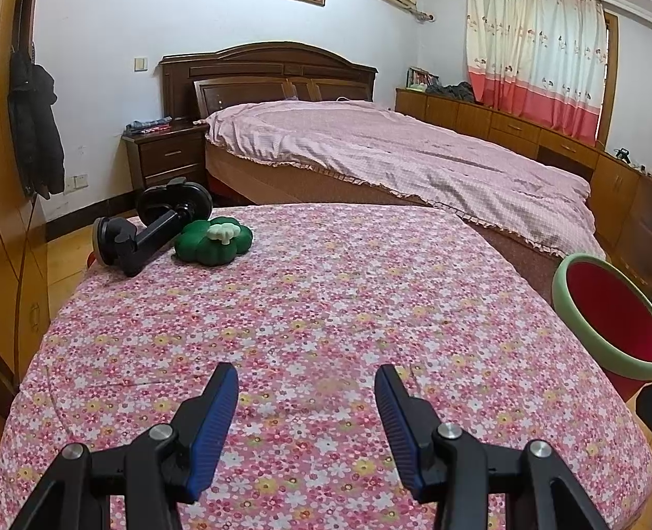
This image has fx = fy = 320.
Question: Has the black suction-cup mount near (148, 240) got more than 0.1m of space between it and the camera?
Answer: Yes.

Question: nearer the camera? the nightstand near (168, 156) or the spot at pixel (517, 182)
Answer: The spot at pixel (517, 182).

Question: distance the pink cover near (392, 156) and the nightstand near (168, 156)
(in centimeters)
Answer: ~120.4cm.

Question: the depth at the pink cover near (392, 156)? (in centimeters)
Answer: ~110.9cm.

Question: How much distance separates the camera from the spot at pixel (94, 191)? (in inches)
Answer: ~61.9in.

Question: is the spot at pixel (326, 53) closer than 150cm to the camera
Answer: No.

